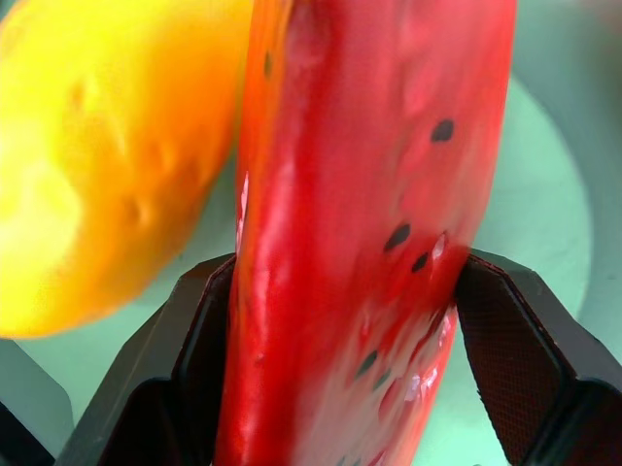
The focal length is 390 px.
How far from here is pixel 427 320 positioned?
0.268ft

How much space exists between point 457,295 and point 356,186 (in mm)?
47

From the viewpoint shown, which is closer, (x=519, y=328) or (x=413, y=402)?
(x=519, y=328)

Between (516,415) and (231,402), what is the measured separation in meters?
0.05

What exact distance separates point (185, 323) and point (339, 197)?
0.110ft

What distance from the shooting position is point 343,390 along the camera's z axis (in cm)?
6.3

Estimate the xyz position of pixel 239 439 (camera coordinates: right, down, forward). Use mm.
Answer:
(-10, 31, 58)

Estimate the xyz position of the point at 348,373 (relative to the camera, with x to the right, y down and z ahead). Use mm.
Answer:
(7, 23, 63)

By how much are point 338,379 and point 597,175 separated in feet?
0.30

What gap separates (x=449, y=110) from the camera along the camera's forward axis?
0.204 ft

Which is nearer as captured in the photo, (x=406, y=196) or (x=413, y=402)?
(x=406, y=196)

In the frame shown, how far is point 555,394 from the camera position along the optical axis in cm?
5.9

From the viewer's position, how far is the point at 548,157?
104mm

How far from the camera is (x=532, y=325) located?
0.210 ft

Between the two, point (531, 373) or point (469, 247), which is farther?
point (469, 247)

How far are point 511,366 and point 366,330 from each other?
2.9 centimetres

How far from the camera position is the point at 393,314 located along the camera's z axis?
0.226 feet

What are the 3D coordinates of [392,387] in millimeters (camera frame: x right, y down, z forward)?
(18, 33, 81)

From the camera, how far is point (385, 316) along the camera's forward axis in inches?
2.63

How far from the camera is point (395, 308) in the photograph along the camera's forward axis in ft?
0.22
